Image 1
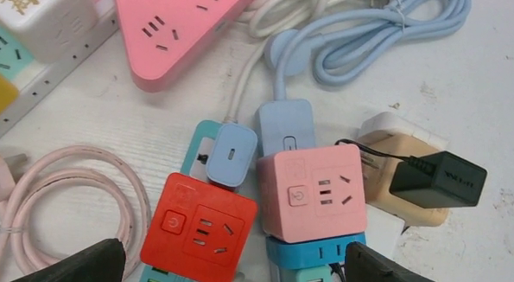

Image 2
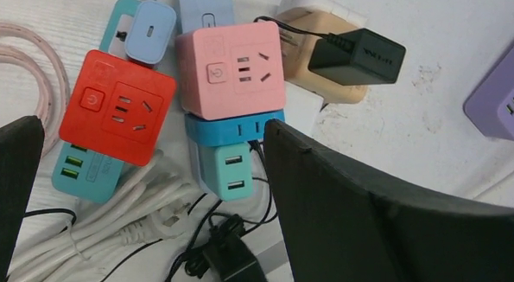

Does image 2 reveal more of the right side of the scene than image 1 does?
Yes
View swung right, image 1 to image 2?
Yes
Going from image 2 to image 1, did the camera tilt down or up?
Up
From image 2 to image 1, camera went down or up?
Up
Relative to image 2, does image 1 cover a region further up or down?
Up
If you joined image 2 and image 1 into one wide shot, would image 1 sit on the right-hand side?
No
